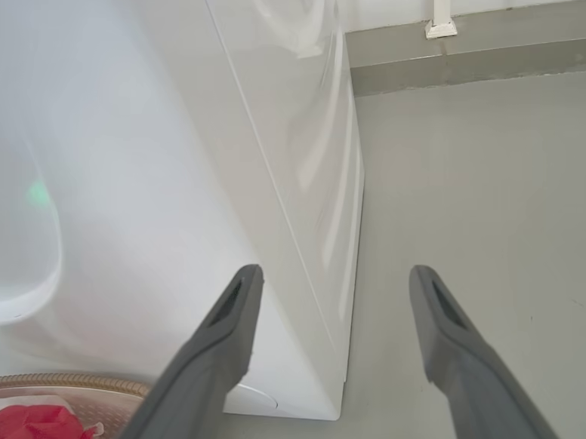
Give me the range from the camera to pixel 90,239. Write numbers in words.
eight inches
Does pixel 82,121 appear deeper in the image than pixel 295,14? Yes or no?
no
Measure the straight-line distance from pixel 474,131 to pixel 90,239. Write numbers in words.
twenty-seven inches
